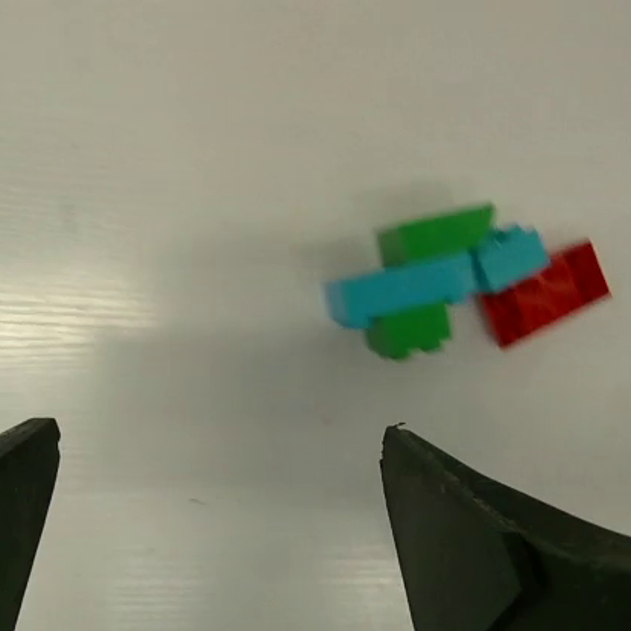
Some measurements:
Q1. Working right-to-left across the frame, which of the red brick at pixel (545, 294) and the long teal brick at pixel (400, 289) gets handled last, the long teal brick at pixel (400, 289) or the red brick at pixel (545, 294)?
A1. the long teal brick

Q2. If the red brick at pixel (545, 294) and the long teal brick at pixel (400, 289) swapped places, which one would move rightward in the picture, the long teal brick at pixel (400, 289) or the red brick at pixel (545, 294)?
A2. the long teal brick

